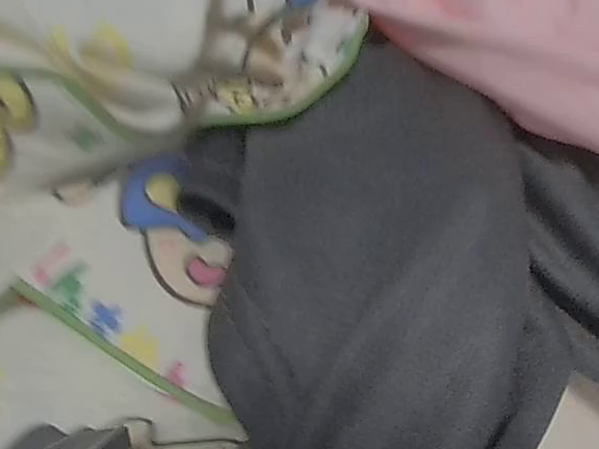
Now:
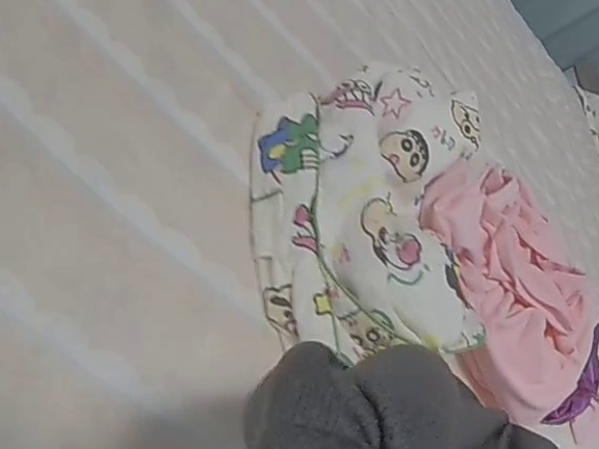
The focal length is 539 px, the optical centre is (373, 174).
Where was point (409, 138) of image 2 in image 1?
out of view
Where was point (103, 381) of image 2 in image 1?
out of view
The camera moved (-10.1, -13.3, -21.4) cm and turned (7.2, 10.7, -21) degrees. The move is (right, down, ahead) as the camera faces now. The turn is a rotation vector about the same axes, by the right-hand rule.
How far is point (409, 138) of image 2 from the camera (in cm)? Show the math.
Match in image 1: out of view, so can't triangulate
Estimated depth ≈ 39.9 cm
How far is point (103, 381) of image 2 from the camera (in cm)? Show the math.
Match in image 1: out of view, so can't triangulate
Estimated depth ≈ 21.4 cm
